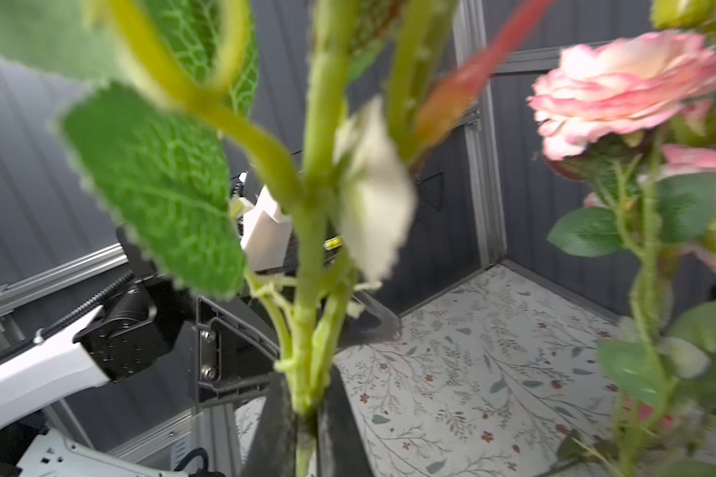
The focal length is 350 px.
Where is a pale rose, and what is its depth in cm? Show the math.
Position in the image: (619, 87)
Edges: (611, 43), (642, 128)
Apparent size = sqrt((642 - 611)**2 + (128 - 43)**2) = 90 px
Actual size ~ 4.3 cm
Depth = focal length * actual size / apparent size = 350 * 4.3 / 90 = 16.7 cm
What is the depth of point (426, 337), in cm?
73.9
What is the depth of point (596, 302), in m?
0.69
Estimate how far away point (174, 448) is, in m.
0.68
